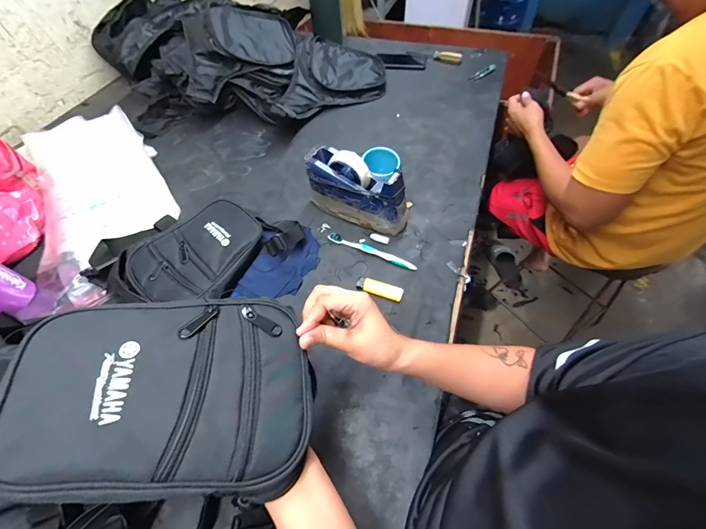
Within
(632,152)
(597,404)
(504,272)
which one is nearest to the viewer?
(597,404)

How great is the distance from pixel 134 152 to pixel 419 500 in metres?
0.902

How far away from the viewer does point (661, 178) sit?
0.570 metres

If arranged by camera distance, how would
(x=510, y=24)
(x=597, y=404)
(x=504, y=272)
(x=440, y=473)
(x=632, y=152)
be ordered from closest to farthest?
(x=597, y=404)
(x=440, y=473)
(x=632, y=152)
(x=504, y=272)
(x=510, y=24)

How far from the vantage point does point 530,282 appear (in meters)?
1.467

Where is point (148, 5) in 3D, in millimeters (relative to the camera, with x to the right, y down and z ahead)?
(-692, -875, 1062)

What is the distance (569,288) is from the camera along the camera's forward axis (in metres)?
1.422

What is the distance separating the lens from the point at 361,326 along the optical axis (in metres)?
0.314

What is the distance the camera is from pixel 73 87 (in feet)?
3.178

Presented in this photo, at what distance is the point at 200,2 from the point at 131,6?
300 millimetres

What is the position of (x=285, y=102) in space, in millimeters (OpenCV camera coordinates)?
(-174, -420, 815)

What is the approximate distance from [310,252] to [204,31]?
623 millimetres

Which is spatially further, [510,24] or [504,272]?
[510,24]

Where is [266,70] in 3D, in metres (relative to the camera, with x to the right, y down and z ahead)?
(-0.226, -0.506, 0.818)

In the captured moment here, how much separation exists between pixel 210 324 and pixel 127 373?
0.233 feet

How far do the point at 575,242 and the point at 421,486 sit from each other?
695 millimetres

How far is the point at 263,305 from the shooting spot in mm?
329

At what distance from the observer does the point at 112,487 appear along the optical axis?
21.6 cm

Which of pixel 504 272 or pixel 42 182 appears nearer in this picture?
pixel 42 182

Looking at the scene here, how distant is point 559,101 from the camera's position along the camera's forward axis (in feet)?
2.832

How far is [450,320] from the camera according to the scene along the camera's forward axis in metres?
0.510

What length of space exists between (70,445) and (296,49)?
94.4 centimetres

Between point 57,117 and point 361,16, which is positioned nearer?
point 57,117
